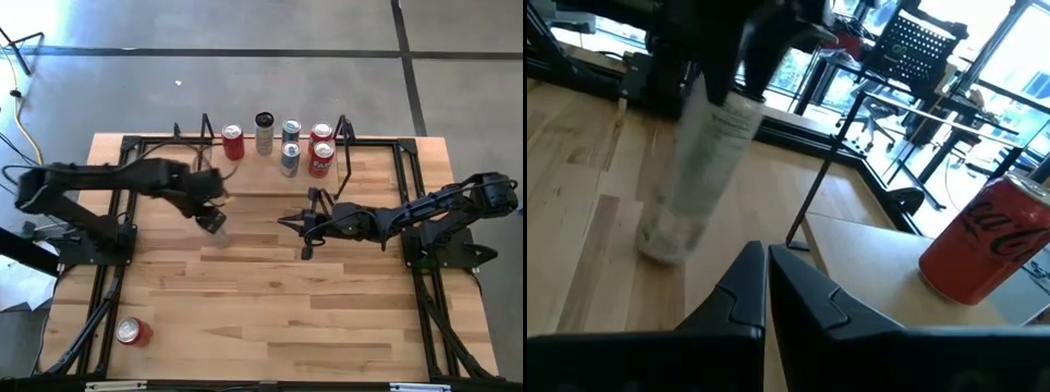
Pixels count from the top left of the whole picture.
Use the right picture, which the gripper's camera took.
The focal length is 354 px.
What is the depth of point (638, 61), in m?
0.609
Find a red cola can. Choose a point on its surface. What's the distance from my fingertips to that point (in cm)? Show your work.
Where the fingertips would meet: at (775, 257), depth ≈ 10.9 cm
Red cola can: at (990, 245), depth ≈ 29.9 cm
Ahead = object depth − fingertip depth = 29.9 − 10.9 = 19.0 cm
Right of the fingertips ≈ 20.3 cm
Down from the fingertips ≈ 2.2 cm
Total distance = √(ahead² + right² + down²) = √(19.0² + 20.3² + 2.2²) = 27.9 cm
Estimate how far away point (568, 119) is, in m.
0.440
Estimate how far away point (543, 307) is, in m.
0.243
